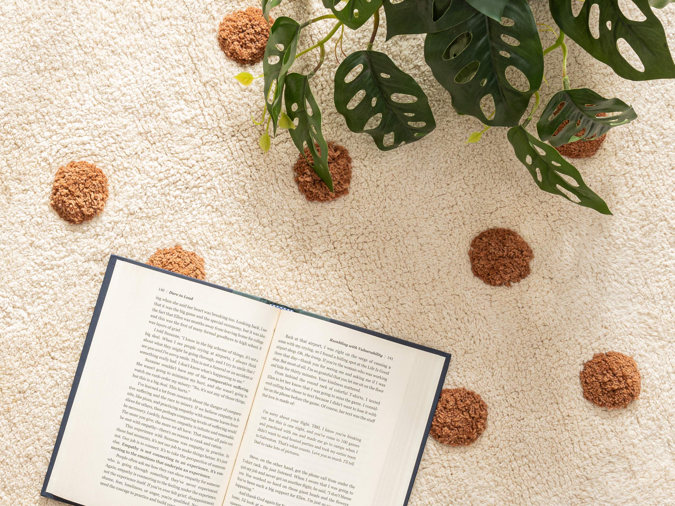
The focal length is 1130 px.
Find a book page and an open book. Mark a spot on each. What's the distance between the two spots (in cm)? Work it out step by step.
Book page: at (329, 451), depth ≈ 96.3 cm
Open book: at (244, 423), depth ≈ 96.4 cm
Offset across the image ≈ 7.6 cm
Depth offset = 96.4 − 96.3 = 0.1 cm
Straight-line distance = √(offset across the image² + depth offset²) = √(7.6² + 0.1²) = 7.6 cm
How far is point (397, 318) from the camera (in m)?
0.975
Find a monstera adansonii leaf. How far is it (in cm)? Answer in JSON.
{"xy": [608, 6], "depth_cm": 82.1}
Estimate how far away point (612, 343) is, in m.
0.978
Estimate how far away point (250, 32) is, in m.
0.969
